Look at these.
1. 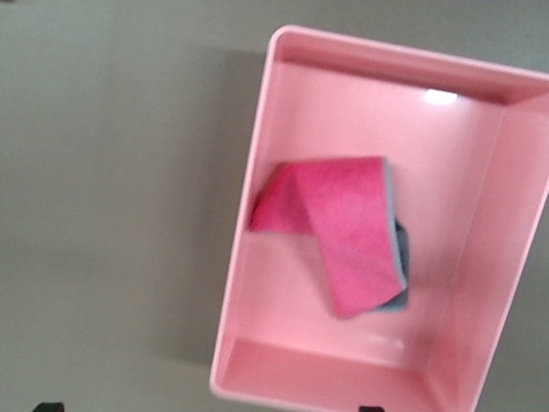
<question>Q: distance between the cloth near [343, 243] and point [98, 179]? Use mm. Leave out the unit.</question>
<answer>258</answer>
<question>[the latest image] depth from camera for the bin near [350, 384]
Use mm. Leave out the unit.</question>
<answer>497</answer>
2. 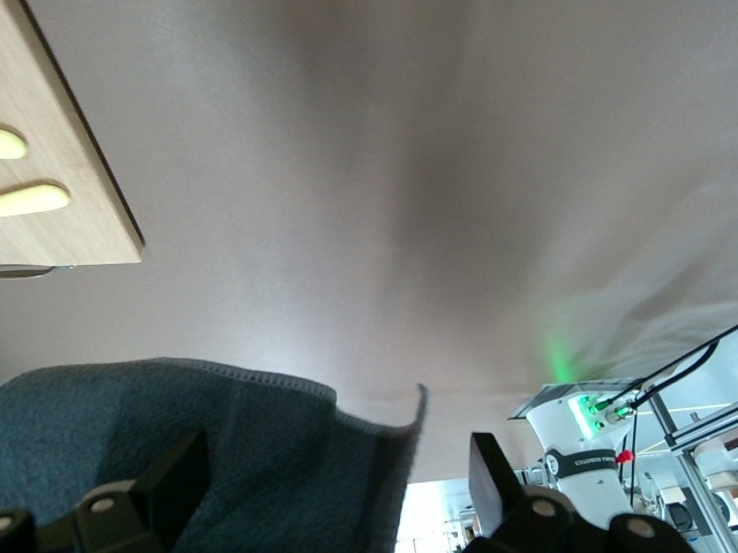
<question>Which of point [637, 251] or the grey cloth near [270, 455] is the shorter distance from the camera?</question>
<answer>grey cloth near [270, 455]</answer>
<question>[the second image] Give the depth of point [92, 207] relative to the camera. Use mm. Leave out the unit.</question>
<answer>351</answer>
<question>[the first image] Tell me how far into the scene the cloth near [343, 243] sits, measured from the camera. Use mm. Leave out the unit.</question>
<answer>460</answer>
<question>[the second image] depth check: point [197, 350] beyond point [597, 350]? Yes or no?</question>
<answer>No</answer>
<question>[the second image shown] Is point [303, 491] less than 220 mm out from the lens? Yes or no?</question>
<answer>Yes</answer>
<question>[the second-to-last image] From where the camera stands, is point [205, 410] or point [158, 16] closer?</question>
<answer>point [158, 16]</answer>
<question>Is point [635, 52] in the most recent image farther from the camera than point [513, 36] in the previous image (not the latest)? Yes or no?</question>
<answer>No</answer>
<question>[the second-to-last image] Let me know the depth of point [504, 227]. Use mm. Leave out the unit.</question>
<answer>458</answer>
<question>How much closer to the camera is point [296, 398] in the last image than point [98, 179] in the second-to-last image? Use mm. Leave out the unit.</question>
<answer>343</answer>
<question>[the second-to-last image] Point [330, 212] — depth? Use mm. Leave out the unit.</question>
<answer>456</answer>
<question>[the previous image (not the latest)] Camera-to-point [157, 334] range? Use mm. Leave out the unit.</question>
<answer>542</answer>
